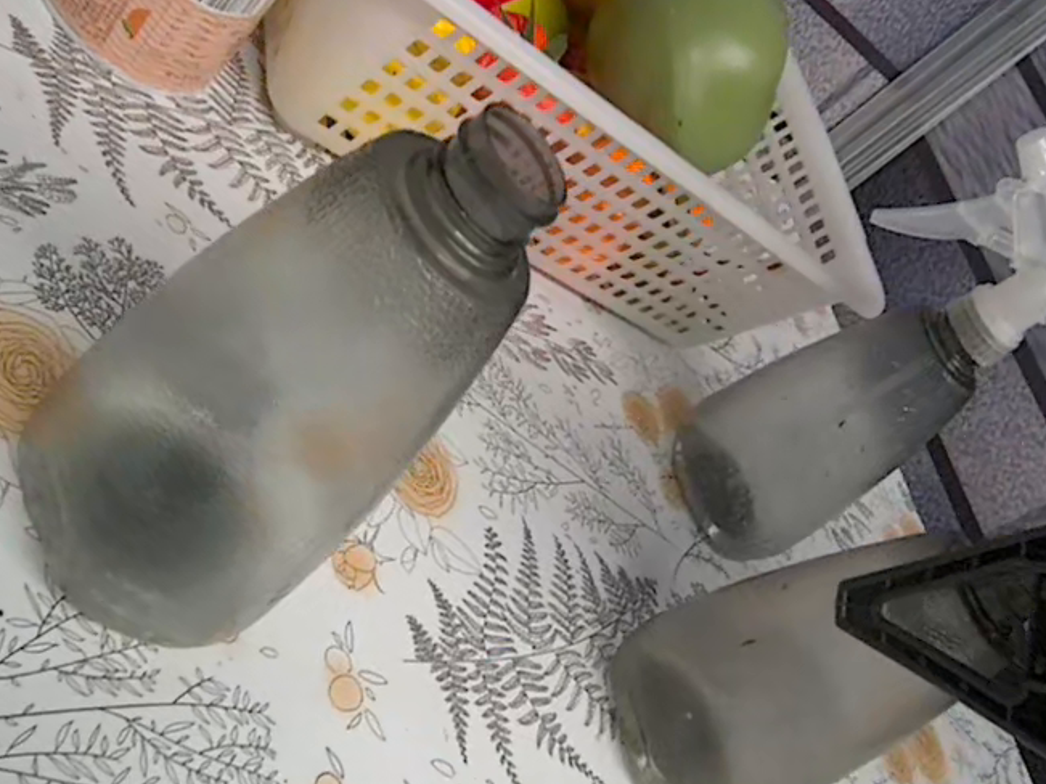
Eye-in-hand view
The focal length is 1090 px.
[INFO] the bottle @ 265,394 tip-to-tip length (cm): 16
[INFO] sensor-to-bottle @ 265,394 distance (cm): 23
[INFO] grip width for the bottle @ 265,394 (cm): 7
